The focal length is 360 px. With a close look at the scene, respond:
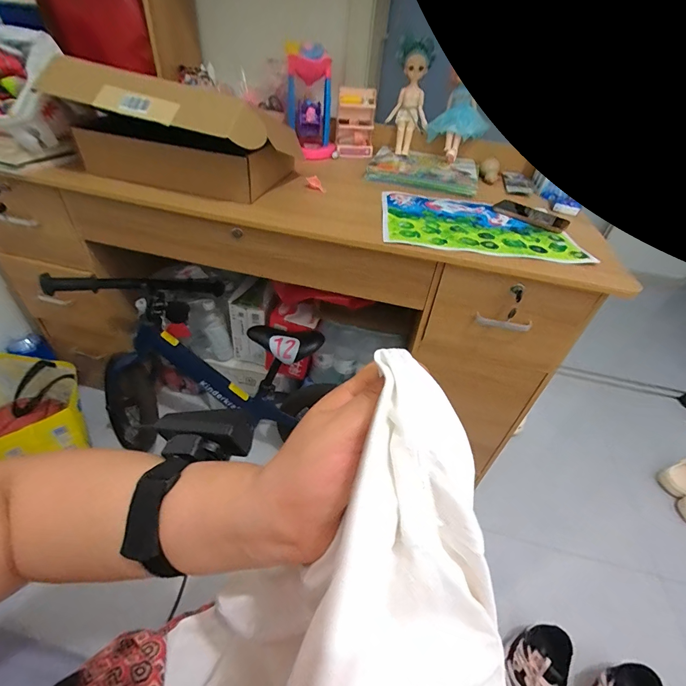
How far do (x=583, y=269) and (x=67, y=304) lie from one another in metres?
1.185

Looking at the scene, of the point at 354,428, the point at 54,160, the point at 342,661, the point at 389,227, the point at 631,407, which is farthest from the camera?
the point at 631,407

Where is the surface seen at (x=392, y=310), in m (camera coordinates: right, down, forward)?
(0.128, -0.083, 0.924)

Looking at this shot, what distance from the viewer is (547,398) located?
156.5cm

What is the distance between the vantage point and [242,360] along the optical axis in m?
1.046

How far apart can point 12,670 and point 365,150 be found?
1227 mm

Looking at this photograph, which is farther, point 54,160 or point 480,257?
point 54,160

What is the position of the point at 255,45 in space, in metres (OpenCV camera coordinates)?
(-0.246, -0.836, 1.002)

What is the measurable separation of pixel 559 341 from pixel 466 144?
61.2 centimetres

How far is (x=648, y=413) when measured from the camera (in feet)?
4.848

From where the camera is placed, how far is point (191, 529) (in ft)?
0.683

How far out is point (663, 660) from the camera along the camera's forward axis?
86.1 cm

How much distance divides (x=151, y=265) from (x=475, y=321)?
2.703ft

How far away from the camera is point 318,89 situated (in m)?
0.969

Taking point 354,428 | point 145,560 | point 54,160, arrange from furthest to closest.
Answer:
point 54,160, point 145,560, point 354,428

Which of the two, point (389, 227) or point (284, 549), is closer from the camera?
point (284, 549)

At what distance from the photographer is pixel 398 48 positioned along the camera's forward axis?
932 millimetres

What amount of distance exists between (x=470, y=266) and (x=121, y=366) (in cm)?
88.4

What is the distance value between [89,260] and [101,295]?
98 mm

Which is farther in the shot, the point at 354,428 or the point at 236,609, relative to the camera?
the point at 236,609

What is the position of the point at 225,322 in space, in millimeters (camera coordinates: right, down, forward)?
(-325, -57, 983)

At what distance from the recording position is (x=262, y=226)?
25.03 inches

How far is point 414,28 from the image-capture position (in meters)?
0.894
